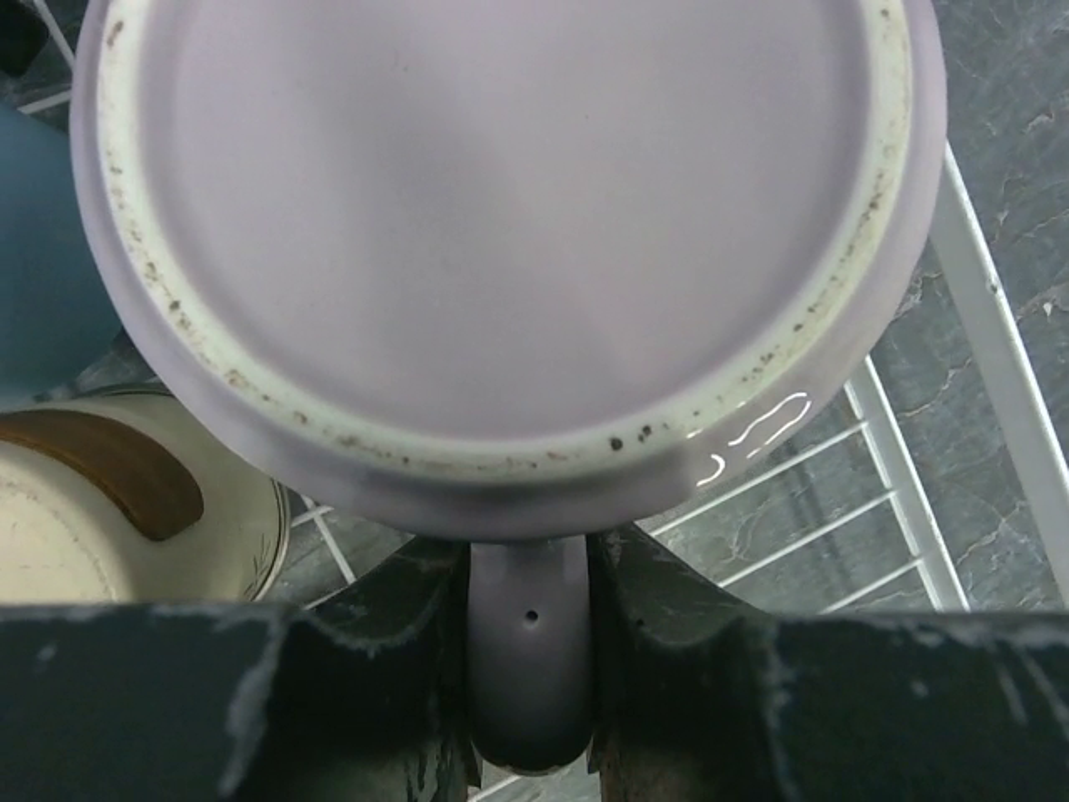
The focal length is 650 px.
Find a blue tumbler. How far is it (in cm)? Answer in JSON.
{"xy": [57, 316], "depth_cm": 15.0}
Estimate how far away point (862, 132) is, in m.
0.069
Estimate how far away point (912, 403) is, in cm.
26.9
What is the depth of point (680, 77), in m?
0.074
